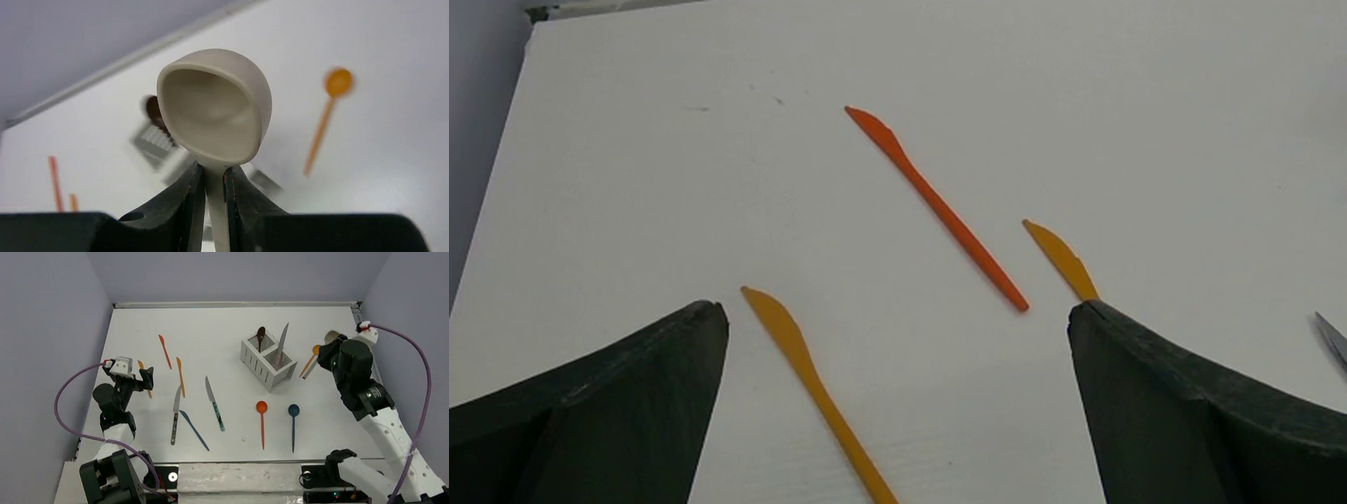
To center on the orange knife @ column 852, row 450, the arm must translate left.
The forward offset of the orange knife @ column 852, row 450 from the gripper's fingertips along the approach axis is 1 inch.
